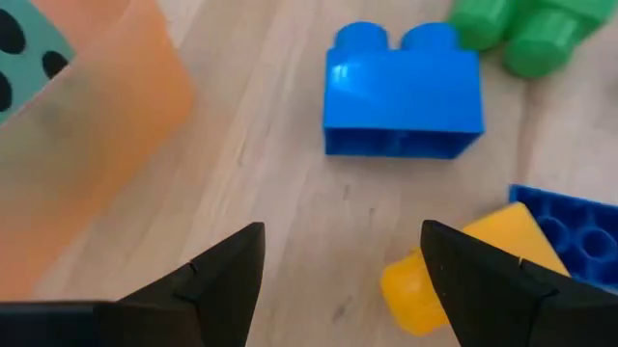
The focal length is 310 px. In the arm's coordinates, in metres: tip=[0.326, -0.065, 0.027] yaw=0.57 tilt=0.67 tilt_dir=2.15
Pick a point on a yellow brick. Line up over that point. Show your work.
Yellow brick: pixel (518, 237)
Going straight down, the gripper lands at: (333, 244)
Gap right in the picture ≈ 0.061 m
Gap up in the picture ≈ -0.003 m
Picture right, in the arm's axes = (cos(yaw), sin(yaw)) = (cos(0.57), sin(0.57)) = (0.842, 0.540)
Picture up, in the arm's axes = (-sin(yaw), cos(yaw)) = (-0.540, 0.842)
Move = gap right · picture right + gap up · picture up = 0.061 · (0.842, 0.540) + (-0.003) · (-0.540, 0.842) = (0.053, 0.030) m
Goal = tip + move = (0.326, -0.065) + (0.053, 0.030) = (0.379, -0.035) m
Length of the move = √(0.053² + 0.030²) = 0.061 m
Lined up to begin with (within 0.02 m)? 0.061 ≥ 0.02, so no
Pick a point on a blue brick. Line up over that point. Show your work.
Blue brick: pixel (403, 92)
Going straight down, the gripper lands at: (333, 244)
Gap right in the picture ≈ 0.029 m
Gap up in the picture ≈ 0.061 m
Picture right, in the arm's axes = (cos(yaw), sin(yaw)) = (cos(0.57), sin(0.57)) = (0.842, 0.540)
Picture up, in the arm's axes = (-sin(yaw), cos(yaw)) = (-0.540, 0.842)
Move = gap right · picture right + gap up · picture up = 0.029 · (0.842, 0.540) + 0.061 · (-0.540, 0.842) = (-0.009, 0.067) m
Goal = tip + move = (0.326, -0.065) + (-0.009, 0.067) = (0.317, 0.002) m
Length of the move = √((-0.009)² + 0.067²) = 0.068 m
Lined up to begin with (within 0.02 m)? 0.068 ≥ 0.02, so no
